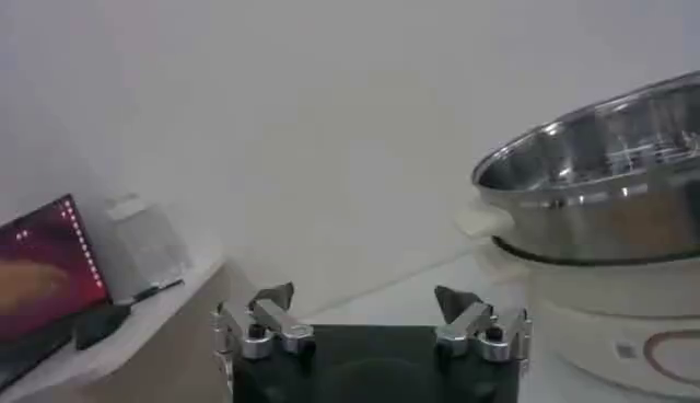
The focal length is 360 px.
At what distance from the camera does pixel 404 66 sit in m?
0.671

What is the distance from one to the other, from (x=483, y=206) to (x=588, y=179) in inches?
6.88

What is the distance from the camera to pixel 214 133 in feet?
2.418

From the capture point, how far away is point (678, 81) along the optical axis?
415 millimetres

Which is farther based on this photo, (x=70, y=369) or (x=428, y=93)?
(x=428, y=93)

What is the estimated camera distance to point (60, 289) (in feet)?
2.583

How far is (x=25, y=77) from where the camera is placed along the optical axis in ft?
2.425

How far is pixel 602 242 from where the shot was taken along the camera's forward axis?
0.285m

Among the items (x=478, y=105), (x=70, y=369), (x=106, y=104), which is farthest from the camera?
(x=106, y=104)

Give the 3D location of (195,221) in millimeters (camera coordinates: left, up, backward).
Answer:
(336, -43, -794)

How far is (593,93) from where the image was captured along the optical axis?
2.135 ft

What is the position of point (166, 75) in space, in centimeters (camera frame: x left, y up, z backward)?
(36.0, 25.2, -71.3)

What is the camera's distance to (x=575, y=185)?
276 millimetres

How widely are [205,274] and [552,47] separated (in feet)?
2.567

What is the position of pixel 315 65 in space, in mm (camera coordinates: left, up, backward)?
(61, 259, -684)

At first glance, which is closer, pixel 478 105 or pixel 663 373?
pixel 663 373

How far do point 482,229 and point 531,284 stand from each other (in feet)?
0.279

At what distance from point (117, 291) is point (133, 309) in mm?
220

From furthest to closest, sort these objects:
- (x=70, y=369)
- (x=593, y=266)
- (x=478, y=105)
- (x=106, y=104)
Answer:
(x=106, y=104), (x=478, y=105), (x=70, y=369), (x=593, y=266)

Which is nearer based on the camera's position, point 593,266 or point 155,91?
point 593,266

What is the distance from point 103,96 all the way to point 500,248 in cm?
79.8

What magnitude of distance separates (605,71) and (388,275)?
0.560 metres

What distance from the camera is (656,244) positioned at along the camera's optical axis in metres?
0.265
